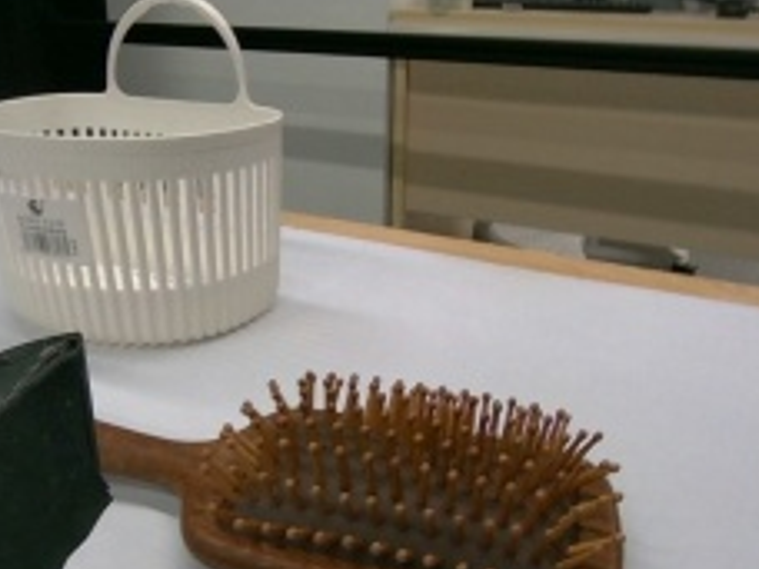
<question>Not the length, the width: how wide is the small label at [51, 227] in cm? Reply in plain English.</question>
<answer>The small label at [51, 227]: about 2.5 cm.</answer>
<question>how far between the basket at [124, 181] and the brown wooden hairbrush at [411, 504]
[cm] Reply in plain English.</question>
<answer>It comes to 19.2 cm.</answer>
